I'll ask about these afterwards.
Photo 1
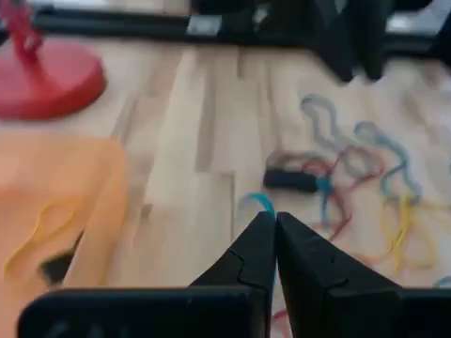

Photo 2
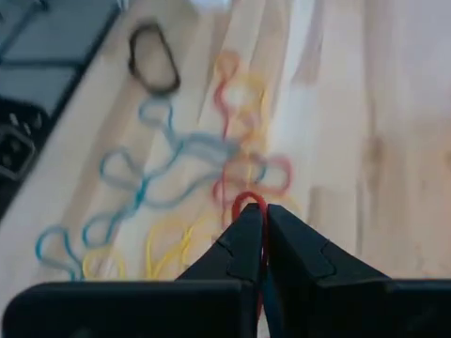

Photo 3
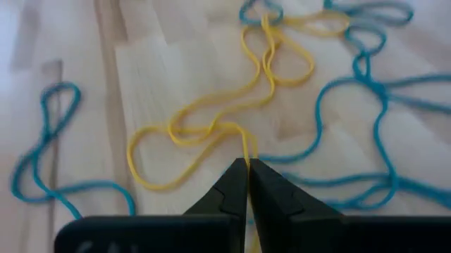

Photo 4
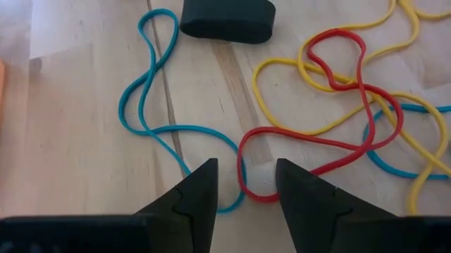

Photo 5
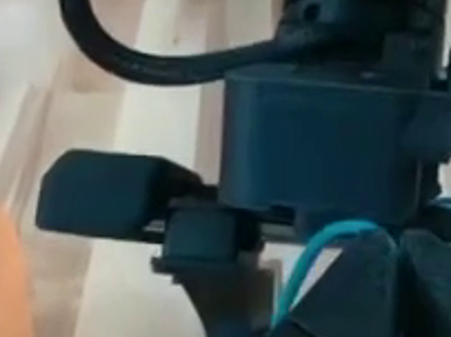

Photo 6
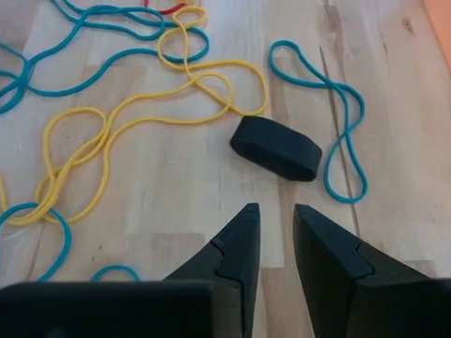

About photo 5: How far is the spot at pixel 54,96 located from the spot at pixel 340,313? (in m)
0.376 metres
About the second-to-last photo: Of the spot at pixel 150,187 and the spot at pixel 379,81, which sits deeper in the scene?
I'd go with the spot at pixel 150,187.
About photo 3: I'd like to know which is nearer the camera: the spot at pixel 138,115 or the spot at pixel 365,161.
The spot at pixel 365,161 sits closer.
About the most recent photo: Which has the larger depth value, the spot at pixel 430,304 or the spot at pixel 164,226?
It's the spot at pixel 164,226.
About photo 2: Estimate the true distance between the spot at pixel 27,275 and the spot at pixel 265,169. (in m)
They're about 0.250 metres apart.
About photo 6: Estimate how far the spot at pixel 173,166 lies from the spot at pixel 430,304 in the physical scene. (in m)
Estimated: 0.165 metres.
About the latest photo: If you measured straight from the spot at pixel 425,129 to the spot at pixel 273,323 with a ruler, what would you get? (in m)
Somewhere around 0.167 metres.
